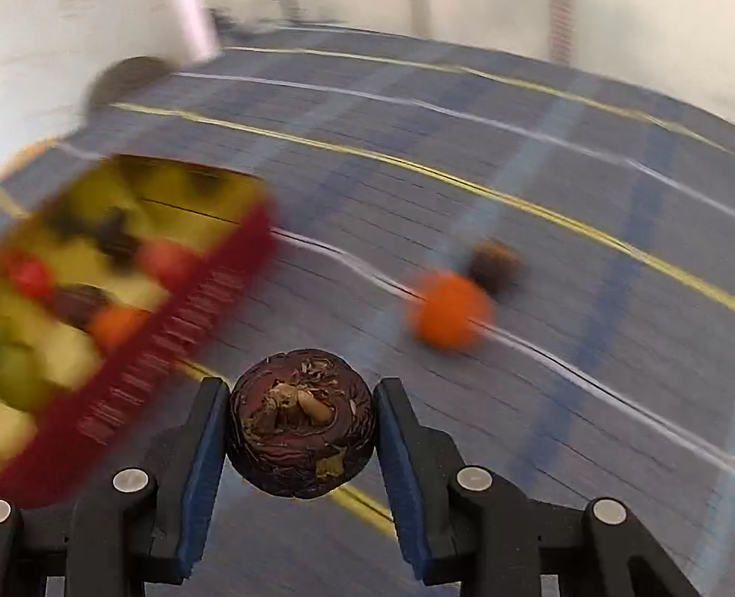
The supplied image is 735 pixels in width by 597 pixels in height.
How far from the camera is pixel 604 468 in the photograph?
0.181m

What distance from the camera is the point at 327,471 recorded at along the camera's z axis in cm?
10.4

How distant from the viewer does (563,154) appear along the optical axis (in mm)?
350

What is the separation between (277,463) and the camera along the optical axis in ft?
0.329

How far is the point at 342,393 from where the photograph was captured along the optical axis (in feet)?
0.366

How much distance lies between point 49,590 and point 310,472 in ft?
0.564

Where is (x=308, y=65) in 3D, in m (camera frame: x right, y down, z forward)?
(-0.068, -0.299, 0.545)

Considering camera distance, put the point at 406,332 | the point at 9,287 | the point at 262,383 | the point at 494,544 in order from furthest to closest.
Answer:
the point at 9,287 > the point at 406,332 > the point at 262,383 > the point at 494,544

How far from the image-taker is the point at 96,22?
1291 millimetres

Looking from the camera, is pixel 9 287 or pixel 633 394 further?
pixel 9 287

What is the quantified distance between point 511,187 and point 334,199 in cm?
13.0

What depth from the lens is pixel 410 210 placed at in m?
0.314

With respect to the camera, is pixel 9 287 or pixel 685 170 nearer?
pixel 9 287

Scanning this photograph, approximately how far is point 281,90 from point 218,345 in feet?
1.184

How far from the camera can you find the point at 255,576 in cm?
16.2

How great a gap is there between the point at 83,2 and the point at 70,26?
106 millimetres

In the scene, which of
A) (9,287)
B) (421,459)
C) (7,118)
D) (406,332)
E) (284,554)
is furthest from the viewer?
(7,118)

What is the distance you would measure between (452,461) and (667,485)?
0.157 metres

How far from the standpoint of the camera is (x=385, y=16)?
112.9cm

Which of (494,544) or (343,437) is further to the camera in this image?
(343,437)

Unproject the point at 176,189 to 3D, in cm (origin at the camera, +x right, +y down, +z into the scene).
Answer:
(-13.9, -8.0, 31.8)

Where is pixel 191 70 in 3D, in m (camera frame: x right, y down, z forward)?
(-0.261, -0.349, 0.615)

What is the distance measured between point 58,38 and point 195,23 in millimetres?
579
